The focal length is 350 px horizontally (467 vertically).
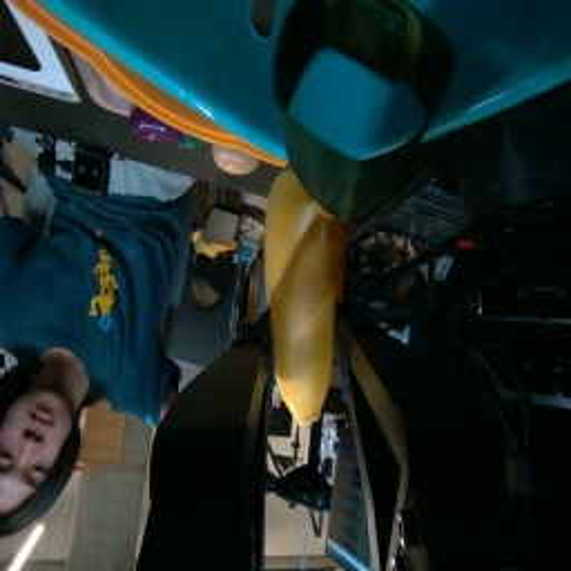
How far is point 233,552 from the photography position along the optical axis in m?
0.07

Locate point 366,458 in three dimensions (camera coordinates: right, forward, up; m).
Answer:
(0.026, 0.109, -0.040)

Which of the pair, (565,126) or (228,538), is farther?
(565,126)

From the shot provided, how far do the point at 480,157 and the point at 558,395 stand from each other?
16.1 centimetres

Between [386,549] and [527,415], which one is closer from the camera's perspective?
[386,549]

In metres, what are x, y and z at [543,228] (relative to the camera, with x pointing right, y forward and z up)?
(0.225, 0.302, 0.038)

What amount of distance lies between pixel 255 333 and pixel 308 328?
20mm

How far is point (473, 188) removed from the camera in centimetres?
31.1

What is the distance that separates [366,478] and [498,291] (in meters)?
0.26

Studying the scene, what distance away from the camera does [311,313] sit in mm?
127

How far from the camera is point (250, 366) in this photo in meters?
0.10

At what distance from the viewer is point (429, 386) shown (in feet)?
0.27

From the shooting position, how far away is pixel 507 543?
0.06 metres

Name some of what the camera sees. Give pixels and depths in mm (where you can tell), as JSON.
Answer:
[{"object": "yellow banana", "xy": [304, 291], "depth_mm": 126}, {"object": "blue shirt", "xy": [90, 279]}]

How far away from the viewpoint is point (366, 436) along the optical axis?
0.11 meters

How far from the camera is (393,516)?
0.10m

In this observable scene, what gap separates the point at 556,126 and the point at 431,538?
302mm

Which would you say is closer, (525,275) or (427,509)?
(427,509)
